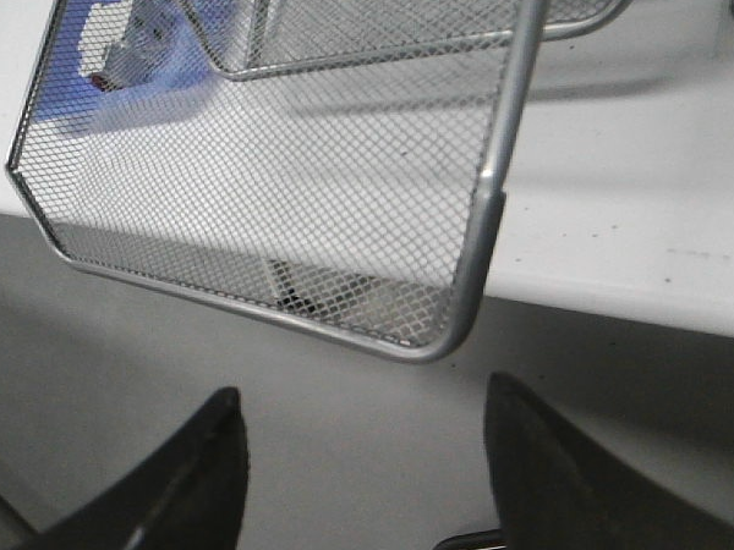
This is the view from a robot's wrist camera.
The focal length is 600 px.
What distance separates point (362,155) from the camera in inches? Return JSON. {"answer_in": 12.9}
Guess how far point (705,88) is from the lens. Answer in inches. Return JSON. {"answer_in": 9.1}
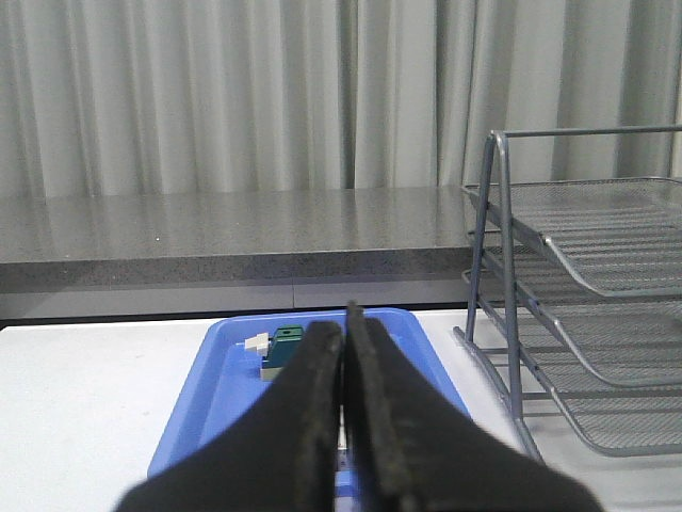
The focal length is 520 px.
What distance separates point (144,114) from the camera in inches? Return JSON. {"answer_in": 51.0}
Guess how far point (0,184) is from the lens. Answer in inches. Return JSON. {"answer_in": 52.5}
